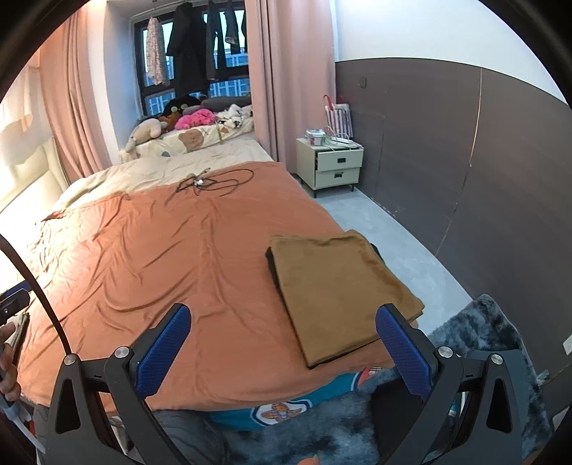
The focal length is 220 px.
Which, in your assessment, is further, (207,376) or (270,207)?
(270,207)

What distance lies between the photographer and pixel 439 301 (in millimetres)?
875

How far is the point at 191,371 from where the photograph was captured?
0.369 meters

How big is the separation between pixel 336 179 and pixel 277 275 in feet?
3.834

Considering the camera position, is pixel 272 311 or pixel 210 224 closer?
pixel 272 311

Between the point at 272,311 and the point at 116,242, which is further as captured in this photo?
the point at 116,242

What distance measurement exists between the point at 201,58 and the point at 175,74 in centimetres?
21.3

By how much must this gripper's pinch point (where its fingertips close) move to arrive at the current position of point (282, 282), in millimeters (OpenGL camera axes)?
(-2, -51, -331)

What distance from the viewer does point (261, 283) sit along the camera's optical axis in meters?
0.528

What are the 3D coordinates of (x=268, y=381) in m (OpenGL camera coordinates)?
(-0.028, -0.269, -0.366)

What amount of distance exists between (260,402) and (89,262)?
28.88 inches

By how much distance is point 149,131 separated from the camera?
4.042 ft

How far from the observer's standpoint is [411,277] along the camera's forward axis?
3.284ft

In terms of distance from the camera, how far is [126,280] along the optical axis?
1.742ft

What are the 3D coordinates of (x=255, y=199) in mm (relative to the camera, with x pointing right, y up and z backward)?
(-95, 138, -778)

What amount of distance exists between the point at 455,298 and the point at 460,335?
0.222m

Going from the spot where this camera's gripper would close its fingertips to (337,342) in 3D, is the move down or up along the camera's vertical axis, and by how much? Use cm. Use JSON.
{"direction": "down", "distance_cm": 14.8}

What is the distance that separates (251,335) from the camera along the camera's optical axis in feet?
1.415

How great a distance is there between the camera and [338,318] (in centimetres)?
39.8

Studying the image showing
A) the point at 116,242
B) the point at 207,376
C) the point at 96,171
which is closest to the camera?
the point at 207,376

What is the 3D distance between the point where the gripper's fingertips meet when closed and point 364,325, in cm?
32.1

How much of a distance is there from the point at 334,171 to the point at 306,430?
4.649 ft

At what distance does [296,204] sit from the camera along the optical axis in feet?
2.501

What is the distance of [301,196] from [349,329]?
53.0 centimetres

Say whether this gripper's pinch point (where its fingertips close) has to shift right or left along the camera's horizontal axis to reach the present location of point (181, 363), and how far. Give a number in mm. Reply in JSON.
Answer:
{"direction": "left", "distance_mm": 209}

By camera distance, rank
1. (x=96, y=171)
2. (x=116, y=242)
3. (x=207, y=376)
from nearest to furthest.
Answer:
(x=207, y=376), (x=116, y=242), (x=96, y=171)

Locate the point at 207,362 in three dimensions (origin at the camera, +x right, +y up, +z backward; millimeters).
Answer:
(-151, -246, -387)
